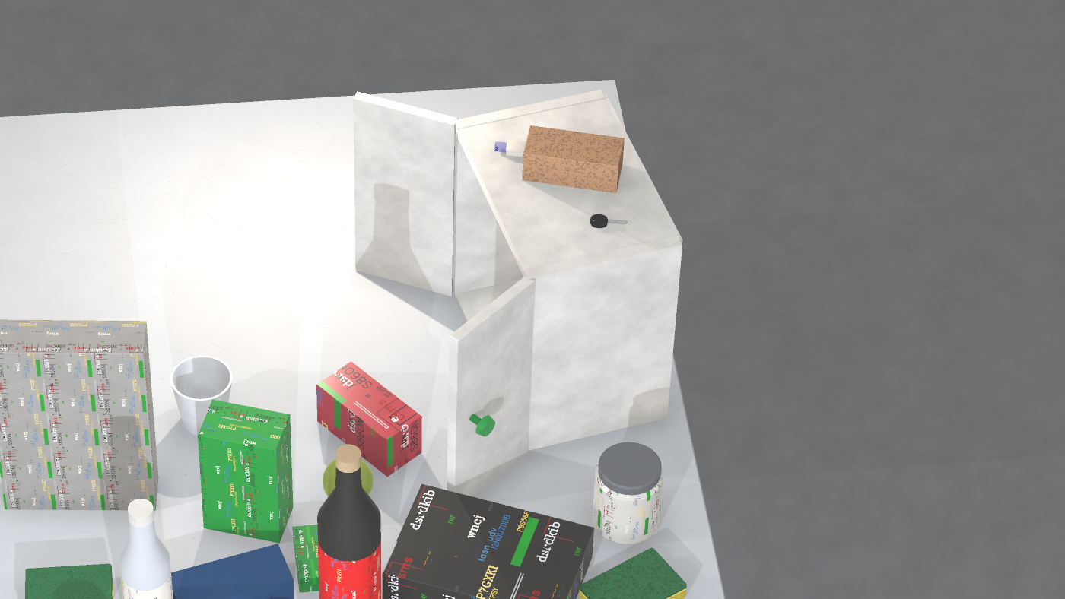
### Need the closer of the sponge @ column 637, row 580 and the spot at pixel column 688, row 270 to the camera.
the sponge @ column 637, row 580

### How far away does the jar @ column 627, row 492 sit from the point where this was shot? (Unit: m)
approximately 4.11 meters

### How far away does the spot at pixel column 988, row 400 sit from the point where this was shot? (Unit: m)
approximately 5.54 meters

